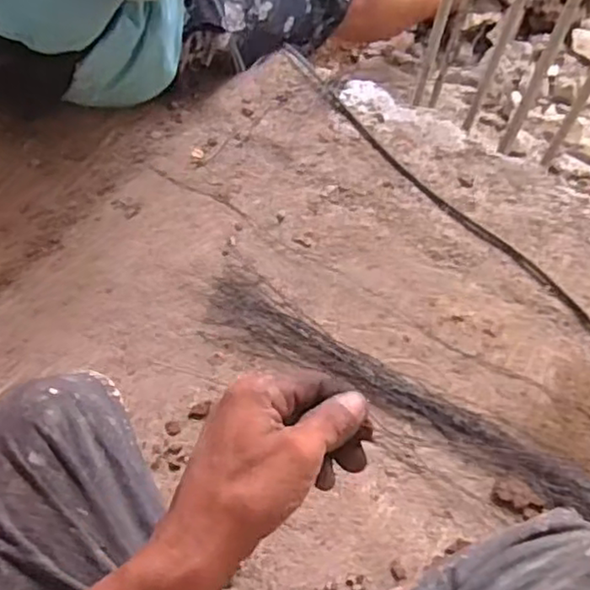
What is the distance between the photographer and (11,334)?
2.406 feet

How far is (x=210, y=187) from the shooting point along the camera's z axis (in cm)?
85.3

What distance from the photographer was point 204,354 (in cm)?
73.6

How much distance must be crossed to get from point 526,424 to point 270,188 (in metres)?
0.408

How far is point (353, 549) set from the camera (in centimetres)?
64.8

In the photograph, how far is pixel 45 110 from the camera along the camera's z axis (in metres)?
0.877

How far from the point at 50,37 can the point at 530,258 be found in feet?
2.059

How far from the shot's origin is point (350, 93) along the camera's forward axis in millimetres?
937

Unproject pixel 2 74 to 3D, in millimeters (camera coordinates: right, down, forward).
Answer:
(-385, -286, 832)

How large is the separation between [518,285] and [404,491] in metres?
0.286

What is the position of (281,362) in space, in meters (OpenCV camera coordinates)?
(-0.020, 0.077, 0.742)

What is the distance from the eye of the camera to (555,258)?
83.3 cm

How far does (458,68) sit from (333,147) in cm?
51.8

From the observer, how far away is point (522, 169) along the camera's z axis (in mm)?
904

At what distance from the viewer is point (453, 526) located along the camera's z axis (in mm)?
663

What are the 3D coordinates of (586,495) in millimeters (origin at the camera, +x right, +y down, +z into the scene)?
(277, 197, 677)

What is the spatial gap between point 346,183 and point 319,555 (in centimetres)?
46.1

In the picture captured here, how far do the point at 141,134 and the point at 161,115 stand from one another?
45 mm
